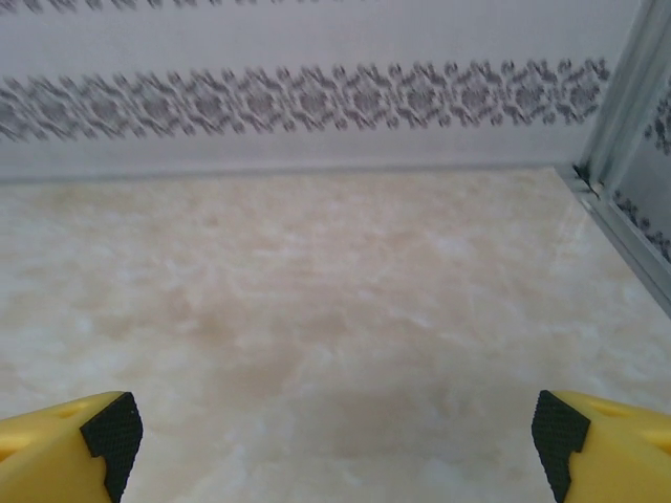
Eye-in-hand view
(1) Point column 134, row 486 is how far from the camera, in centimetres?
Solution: The estimated depth of point column 134, row 486 from the camera is 22.7 centimetres.
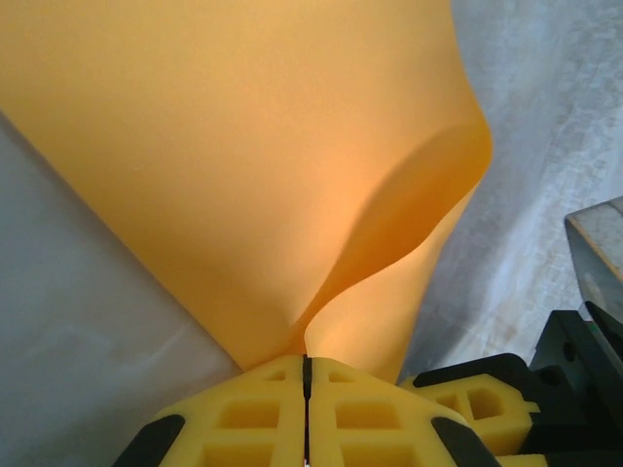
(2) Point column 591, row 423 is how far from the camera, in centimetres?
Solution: The estimated depth of point column 591, row 423 from the camera is 11.6 centimetres.
